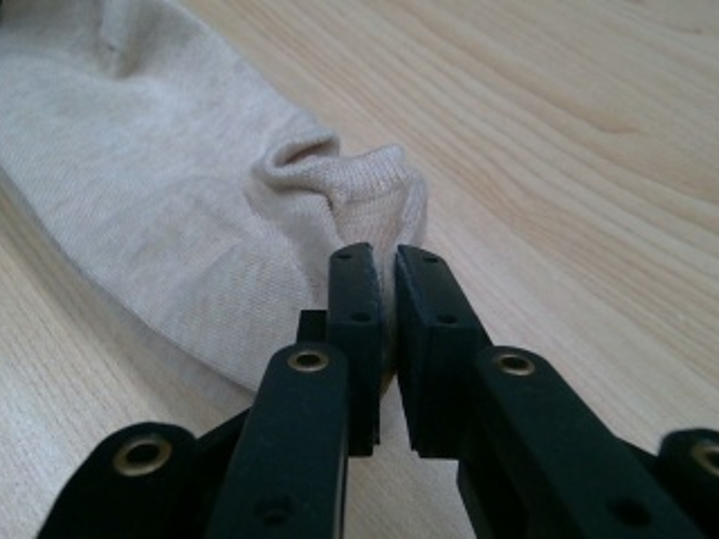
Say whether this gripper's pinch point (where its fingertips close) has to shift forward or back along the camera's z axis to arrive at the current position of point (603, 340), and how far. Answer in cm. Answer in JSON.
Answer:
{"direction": "forward", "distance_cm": 3.7}

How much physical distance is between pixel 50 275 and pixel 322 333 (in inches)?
4.08

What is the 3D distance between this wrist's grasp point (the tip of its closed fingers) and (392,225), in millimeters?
18

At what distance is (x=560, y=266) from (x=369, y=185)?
0.265ft

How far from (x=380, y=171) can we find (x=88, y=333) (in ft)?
0.301

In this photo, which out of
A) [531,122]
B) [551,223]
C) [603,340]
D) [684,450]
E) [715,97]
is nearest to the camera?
[684,450]

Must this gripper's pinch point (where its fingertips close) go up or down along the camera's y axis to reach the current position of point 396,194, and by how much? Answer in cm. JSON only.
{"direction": "up", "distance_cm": 2.4}

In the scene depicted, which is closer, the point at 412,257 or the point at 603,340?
the point at 412,257

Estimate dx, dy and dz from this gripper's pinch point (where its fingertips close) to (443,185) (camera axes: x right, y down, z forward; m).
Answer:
(0.025, -0.037, 0.063)

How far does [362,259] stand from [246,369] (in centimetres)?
3.3

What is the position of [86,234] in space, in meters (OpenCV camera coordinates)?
(-0.072, -0.009, 0.126)

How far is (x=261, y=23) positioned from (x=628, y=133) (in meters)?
0.163

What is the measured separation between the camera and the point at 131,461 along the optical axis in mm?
57

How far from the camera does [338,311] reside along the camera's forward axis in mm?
77

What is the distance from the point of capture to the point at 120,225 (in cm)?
12.6

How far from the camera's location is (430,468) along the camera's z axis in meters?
0.125

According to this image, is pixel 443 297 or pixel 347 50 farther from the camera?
pixel 347 50

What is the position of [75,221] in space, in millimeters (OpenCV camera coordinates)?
(-77, -13, 129)

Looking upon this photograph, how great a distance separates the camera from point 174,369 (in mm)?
122

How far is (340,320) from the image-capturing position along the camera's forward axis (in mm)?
75

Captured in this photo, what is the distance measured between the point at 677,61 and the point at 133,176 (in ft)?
0.803

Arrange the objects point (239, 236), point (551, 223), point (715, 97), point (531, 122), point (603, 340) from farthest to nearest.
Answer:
1. point (715, 97)
2. point (531, 122)
3. point (551, 223)
4. point (603, 340)
5. point (239, 236)

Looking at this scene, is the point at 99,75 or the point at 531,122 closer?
the point at 99,75

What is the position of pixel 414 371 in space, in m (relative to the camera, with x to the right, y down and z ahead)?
(0.009, 0.016, 0.077)

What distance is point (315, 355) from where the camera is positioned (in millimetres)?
70

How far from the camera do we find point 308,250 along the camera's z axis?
0.115 metres

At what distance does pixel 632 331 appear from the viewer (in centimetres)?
15.2
